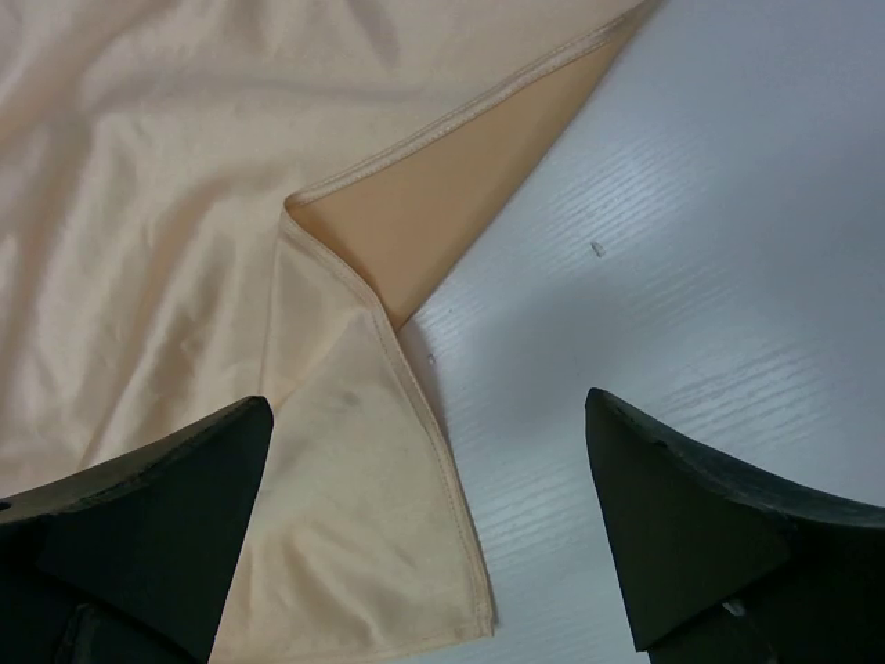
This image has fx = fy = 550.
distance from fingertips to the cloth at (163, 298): 0.211 m
